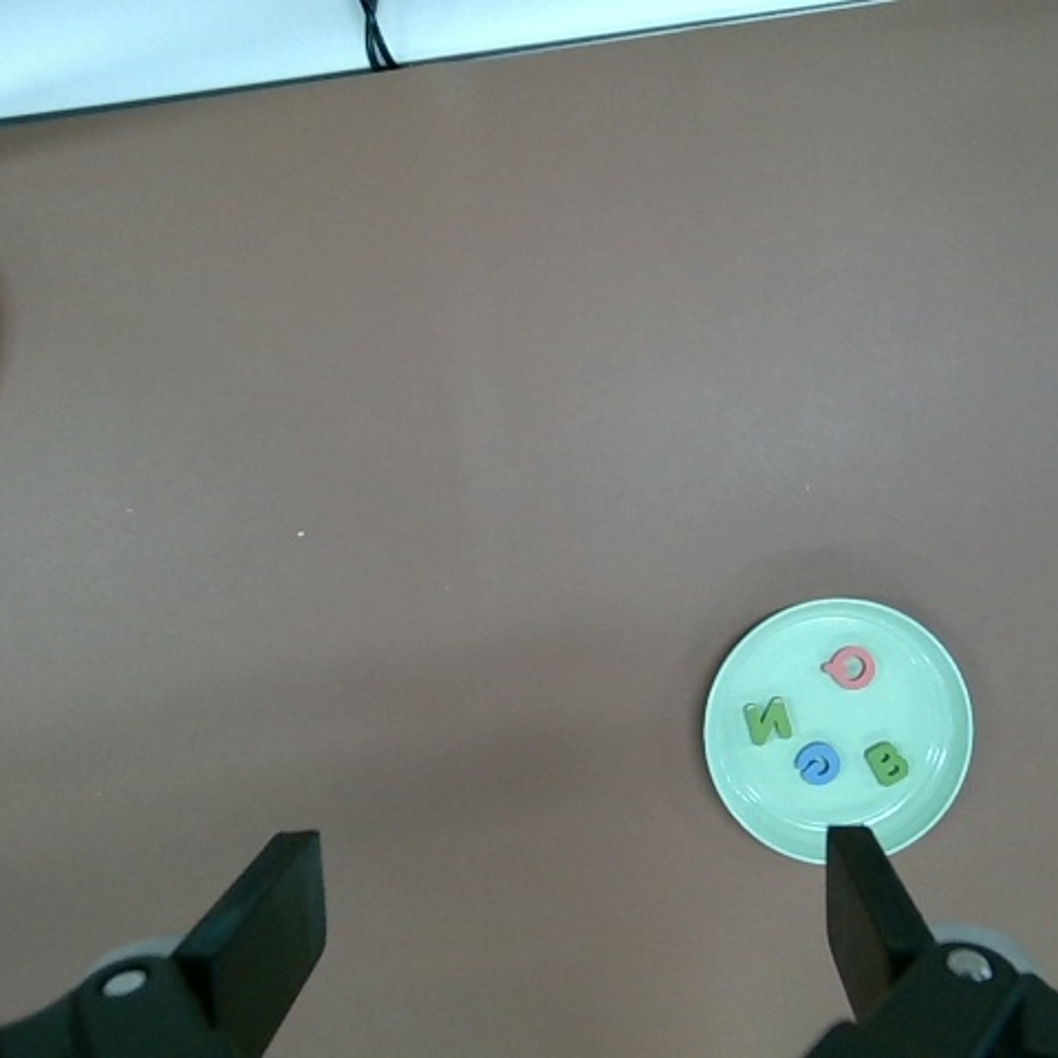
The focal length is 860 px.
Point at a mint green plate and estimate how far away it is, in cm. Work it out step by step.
Position in the image: (838, 717)
Edge pixels: (707, 748), (971, 709)
Size in pixels = √((971 - 707)² + (748 - 709)²) = 267 px
Actual size ≈ 19.6 cm
Distance from the camera = focal length · actual size / size in pixels = 860 · 19.6 / 267 = 63.1 cm
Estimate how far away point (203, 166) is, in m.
0.644
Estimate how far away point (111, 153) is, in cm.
64.5
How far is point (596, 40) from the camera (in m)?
0.639
